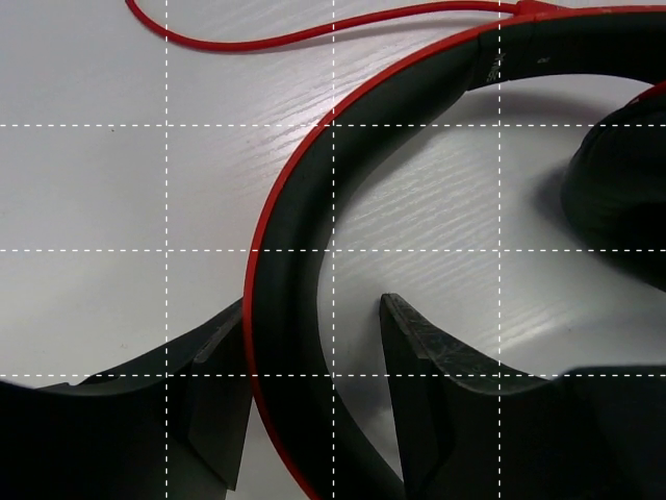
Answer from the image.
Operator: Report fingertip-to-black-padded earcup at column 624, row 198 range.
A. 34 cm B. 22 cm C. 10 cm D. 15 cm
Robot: C. 10 cm
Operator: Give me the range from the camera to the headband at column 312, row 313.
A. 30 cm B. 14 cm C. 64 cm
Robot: B. 14 cm
